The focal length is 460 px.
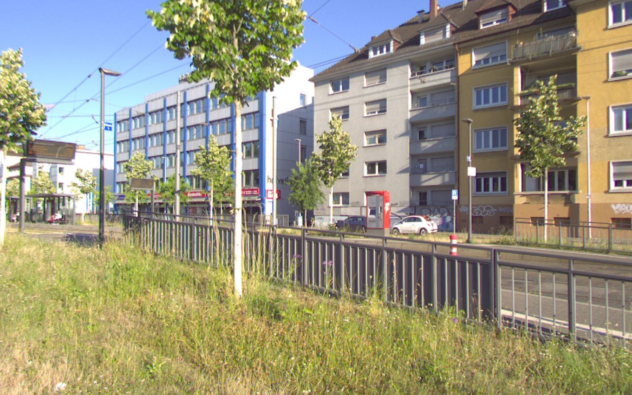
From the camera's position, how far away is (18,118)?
39.5ft

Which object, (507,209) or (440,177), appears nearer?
(507,209)

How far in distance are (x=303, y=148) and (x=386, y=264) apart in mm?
52626

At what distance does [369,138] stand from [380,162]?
2627 millimetres

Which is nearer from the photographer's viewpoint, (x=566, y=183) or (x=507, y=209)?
(x=507, y=209)

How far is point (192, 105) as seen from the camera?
62.9 meters

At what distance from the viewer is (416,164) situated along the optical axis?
4157cm

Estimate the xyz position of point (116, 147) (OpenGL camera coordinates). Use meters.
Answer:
(-33.35, 8.15, -76.26)

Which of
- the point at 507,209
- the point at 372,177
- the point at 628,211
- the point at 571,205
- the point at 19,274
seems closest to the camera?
the point at 19,274

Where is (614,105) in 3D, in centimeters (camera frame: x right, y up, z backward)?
(1822, 546, -2901)

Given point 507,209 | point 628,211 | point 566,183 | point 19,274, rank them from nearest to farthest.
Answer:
point 19,274 < point 628,211 < point 507,209 < point 566,183

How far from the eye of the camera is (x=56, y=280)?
8346 millimetres

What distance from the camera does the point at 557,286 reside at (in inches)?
353

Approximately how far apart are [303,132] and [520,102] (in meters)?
30.2

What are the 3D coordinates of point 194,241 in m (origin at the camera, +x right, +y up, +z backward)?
(-2.30, -0.81, -8.71)

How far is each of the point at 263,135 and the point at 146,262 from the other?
1795 inches

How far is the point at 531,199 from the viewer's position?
105 feet

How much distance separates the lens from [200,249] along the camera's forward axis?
859 cm

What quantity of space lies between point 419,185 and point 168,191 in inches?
1228

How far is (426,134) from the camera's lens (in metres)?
43.3

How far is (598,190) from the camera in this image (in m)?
29.4

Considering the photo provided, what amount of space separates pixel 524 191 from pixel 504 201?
5.19ft

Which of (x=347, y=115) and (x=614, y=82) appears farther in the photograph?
(x=347, y=115)
